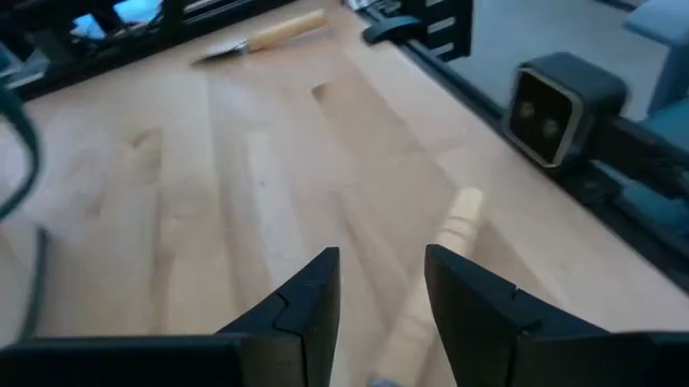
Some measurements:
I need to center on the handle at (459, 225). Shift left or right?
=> For the handle at (459, 225), it's right.
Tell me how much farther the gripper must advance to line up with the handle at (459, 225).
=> Estimated 5.5 cm.
